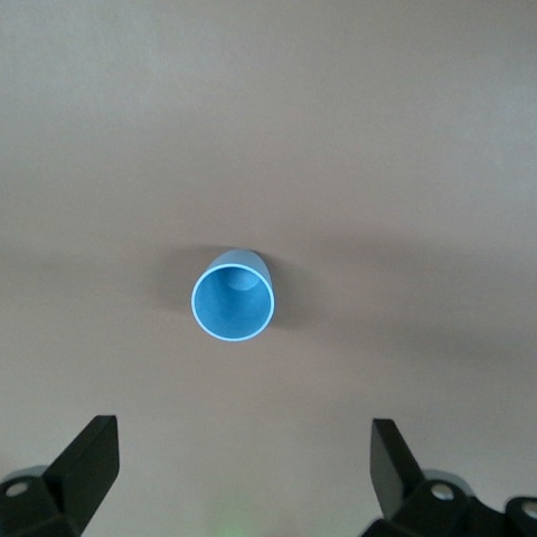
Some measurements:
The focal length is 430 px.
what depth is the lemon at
not in the image

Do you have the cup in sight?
yes

